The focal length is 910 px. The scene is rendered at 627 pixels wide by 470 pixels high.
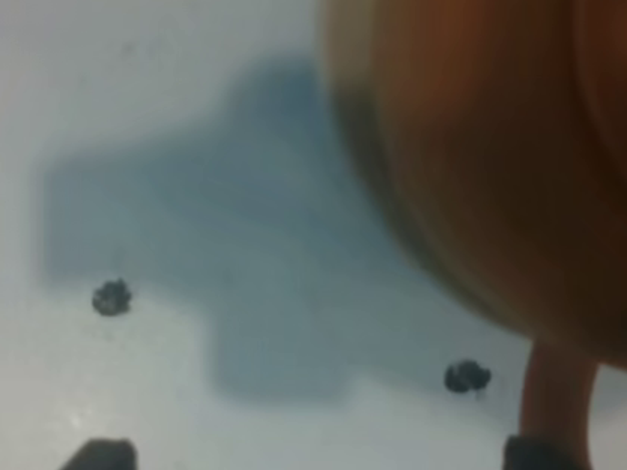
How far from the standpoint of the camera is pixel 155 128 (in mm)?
156

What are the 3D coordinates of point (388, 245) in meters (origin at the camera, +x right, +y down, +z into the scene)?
(0.013, 0.002, 0.160)

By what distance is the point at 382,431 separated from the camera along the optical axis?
0.166m

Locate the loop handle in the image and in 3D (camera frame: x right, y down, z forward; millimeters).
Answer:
(555,410), at (41, 30, 159)

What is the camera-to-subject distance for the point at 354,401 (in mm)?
165

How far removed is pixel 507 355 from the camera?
0.164 metres

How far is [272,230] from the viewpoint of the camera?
159mm

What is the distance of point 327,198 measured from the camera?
6.25 inches

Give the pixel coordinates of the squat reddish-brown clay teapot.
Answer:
[510, 110]

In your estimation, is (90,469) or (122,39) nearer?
(90,469)

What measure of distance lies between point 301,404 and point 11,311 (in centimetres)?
5.4

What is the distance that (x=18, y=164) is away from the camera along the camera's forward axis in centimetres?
15.7

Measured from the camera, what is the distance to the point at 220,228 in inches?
6.27

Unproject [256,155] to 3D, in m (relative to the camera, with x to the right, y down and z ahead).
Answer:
(-0.010, -0.014, 0.157)

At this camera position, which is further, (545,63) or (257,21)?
(257,21)

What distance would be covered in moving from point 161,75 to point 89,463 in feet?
0.238

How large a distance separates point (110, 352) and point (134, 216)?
0.025 metres

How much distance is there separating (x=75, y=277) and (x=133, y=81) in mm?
36

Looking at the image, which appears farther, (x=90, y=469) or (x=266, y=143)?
(x=266, y=143)
